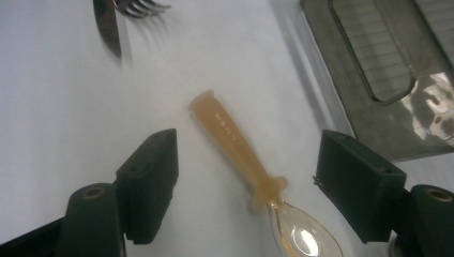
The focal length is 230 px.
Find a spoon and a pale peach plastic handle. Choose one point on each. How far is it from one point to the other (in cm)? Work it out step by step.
Spoon: pixel (306, 240), depth ≈ 14.5 cm
Pale peach plastic handle: pixel (213, 117), depth ≈ 15.1 cm
Offset across the image ≈ 9.7 cm
Depth offset = 15.1 - 14.5 = 0.6 cm
Distance = sqrt(offset across the image^2 + depth offset^2) = sqrt(9.7^2 + 0.6^2) = 9.7 cm
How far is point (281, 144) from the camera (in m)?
0.162
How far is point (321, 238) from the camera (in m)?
0.146
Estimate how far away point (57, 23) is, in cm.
17.6
